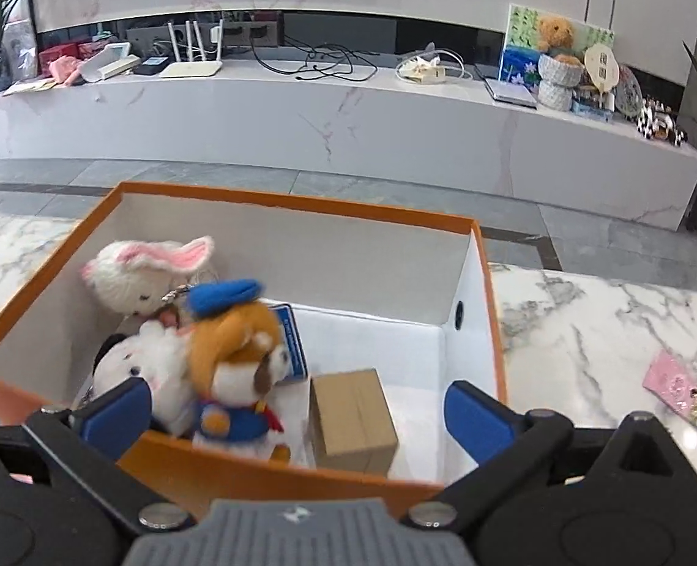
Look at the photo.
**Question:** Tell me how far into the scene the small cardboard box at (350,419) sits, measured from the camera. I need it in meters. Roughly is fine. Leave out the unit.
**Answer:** 0.27

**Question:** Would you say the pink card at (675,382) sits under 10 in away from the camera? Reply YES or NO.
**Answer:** NO

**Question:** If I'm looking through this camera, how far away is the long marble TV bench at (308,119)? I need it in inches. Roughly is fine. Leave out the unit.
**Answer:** 53

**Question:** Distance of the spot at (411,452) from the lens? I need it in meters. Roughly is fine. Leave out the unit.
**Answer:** 0.31

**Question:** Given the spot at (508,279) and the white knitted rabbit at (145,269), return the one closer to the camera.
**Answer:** white knitted rabbit at (145,269)

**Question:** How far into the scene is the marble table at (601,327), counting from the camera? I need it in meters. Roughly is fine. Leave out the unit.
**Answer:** 0.43

